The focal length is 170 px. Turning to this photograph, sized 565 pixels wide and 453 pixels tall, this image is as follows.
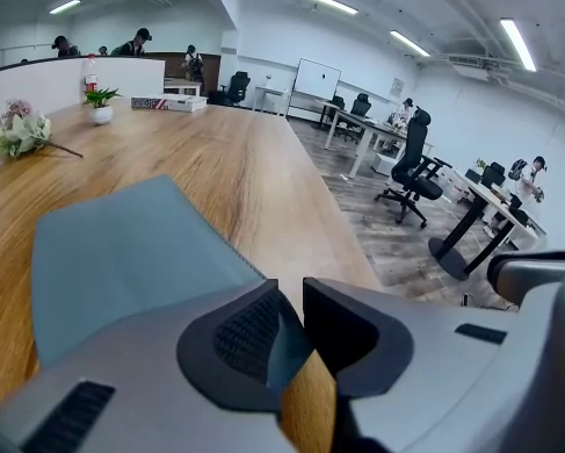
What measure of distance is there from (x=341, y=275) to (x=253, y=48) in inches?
198.66

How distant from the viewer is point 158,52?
7.896ft

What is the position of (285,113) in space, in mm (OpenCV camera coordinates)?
(75, -2948, 3977)

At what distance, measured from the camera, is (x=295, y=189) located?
242mm

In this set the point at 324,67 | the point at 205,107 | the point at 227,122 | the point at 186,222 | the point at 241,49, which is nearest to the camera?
the point at 186,222

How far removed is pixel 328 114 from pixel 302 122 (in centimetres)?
79.5

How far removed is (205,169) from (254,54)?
484.1 cm

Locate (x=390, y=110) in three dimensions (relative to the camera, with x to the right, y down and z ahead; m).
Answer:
(3.341, -3.427, 4.072)

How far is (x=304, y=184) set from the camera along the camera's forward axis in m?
0.261

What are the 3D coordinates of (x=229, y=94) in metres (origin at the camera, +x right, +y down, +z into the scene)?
(-1.335, -3.115, 3.389)

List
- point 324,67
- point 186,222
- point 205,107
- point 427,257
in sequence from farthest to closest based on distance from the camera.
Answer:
1. point 324,67
2. point 427,257
3. point 205,107
4. point 186,222

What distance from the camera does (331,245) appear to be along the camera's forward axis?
0.179 metres

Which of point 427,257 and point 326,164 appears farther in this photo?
point 326,164

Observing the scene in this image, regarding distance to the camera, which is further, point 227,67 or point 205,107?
point 227,67

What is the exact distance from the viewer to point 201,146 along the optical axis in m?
0.280

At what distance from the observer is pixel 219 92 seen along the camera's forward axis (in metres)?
3.249

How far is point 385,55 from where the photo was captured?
2936mm

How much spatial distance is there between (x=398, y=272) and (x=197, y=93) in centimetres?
299.1

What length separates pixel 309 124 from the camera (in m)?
4.264

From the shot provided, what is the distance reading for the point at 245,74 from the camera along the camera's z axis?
10.525 ft

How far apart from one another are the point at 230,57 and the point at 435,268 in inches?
212.44

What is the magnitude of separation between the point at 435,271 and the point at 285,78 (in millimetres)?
4832
